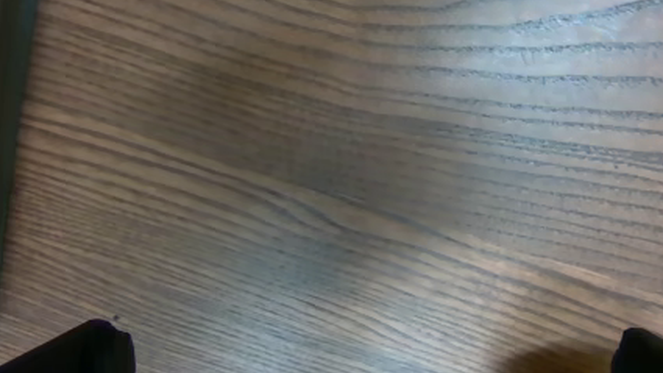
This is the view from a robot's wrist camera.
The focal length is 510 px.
[INFO] closer to viewer pixel (471,364) vs pixel (446,41): Pixel (446,41)
[INFO] pixel (194,122) distance to camera: 23.5 centimeters
[INFO] distance camera to pixel (169,172): 24.3 centimeters
[INFO] lens-to-pixel (407,255) distance: 23.8 centimeters
[INFO] pixel (89,142) camera depth: 24.5 centimeters
